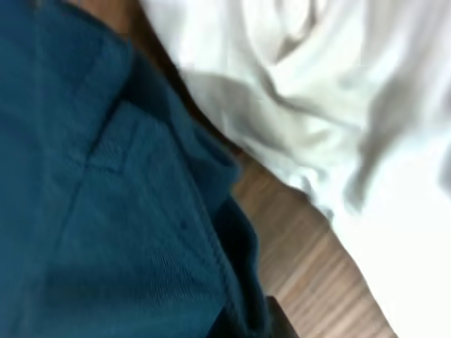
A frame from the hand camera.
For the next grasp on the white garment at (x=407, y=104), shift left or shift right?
right
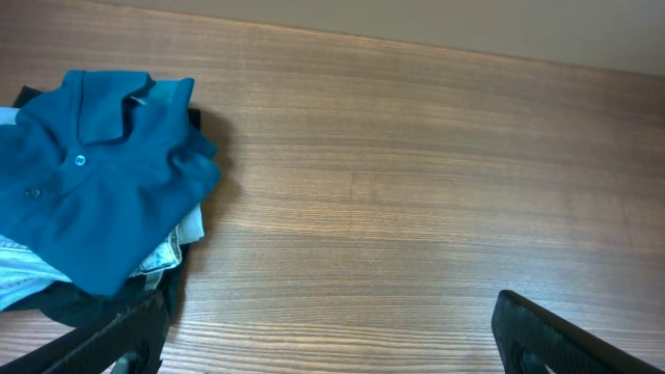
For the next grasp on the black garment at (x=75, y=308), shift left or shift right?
left
